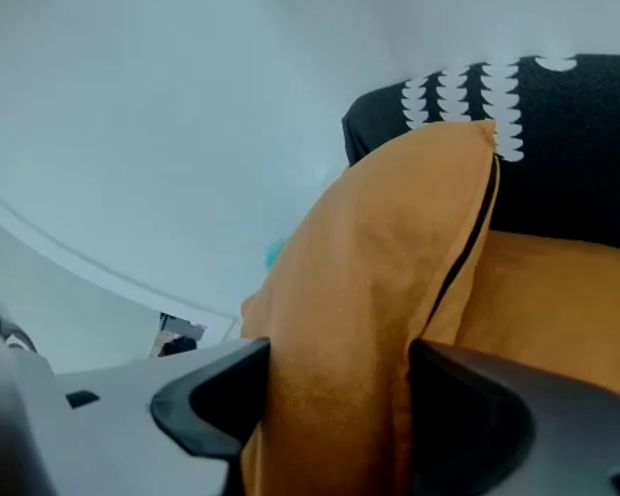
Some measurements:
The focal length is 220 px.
- depth excess of the spot at pixel [159, 338] over the spot at pixel [281, 40] (millimeters): 753
- the spot at pixel [249, 147] z distance from camera (millimeters): 865
- farther object (the spot at pixel [239, 215] | the spot at pixel [153, 352]): spot at pixel [153, 352]
- the spot at pixel [182, 279] depth from viewpoint (millimeters): 940
- the spot at pixel [277, 155] depth estimate (millimeters): 914
